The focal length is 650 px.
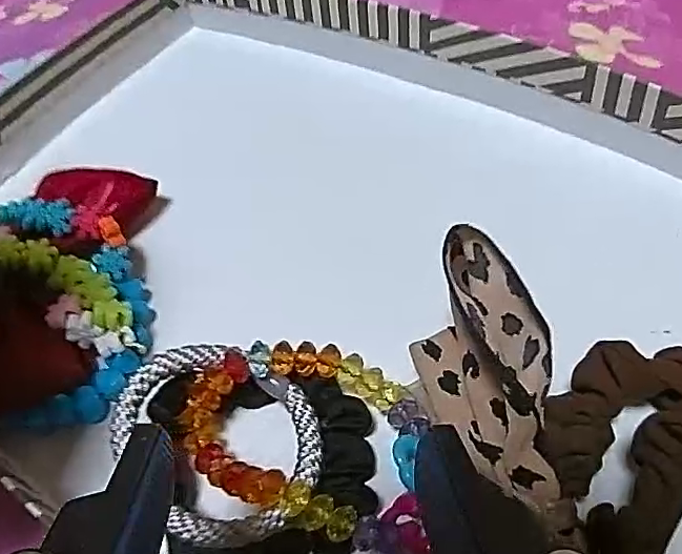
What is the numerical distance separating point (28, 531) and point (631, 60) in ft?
1.060

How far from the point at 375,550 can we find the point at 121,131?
214 mm

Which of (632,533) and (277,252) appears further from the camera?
(277,252)

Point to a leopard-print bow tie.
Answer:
(489,353)

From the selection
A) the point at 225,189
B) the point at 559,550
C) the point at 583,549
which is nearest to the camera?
the point at 559,550

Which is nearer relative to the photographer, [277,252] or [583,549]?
[583,549]

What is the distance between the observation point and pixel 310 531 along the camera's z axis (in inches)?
5.96

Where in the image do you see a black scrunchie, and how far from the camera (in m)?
(352, 437), 0.172 m

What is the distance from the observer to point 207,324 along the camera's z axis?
0.208 metres

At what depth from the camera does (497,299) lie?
0.147 metres

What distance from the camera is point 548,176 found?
0.235 m

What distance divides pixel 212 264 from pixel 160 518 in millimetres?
133

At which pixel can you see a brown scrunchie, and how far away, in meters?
(667,427), 0.145 meters

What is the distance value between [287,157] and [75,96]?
117 mm

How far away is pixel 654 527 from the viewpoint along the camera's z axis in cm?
13.5

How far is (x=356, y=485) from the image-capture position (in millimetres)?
158

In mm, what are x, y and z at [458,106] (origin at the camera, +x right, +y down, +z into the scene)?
(50, -71, 263)

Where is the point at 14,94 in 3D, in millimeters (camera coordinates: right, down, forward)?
(-146, -83, 257)

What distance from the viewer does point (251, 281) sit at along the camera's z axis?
8.59 inches

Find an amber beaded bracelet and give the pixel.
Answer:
(236, 437)

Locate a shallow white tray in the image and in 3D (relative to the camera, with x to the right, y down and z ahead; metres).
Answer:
[489,206], at (0.054, -0.025, 0.229)

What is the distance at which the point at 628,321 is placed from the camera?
0.636ft
